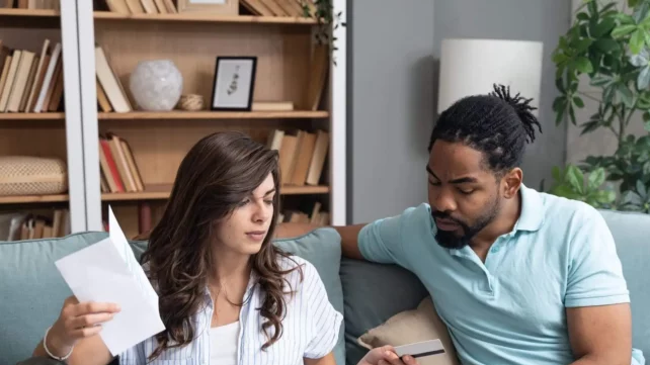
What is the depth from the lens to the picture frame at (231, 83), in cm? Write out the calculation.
Edges: (234, 56), (234, 111)
Physical size across the view ≈ 22.1 cm
Size in the image = 111 − 56 = 55 px
Focal length ≈ 900 px
Distance = focal length × physical size ÷ size in the image = 900 × 22.1 ÷ 55 = 361.6 cm
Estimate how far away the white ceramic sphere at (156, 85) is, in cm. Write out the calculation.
Edges: (129, 85), (182, 85)
Physical size across the view ≈ 20.8 cm
Size in the image = 182 − 129 = 53 px
Distance = focal length × physical size ÷ size in the image = 900 × 20.8 ÷ 53 = 353.2 cm
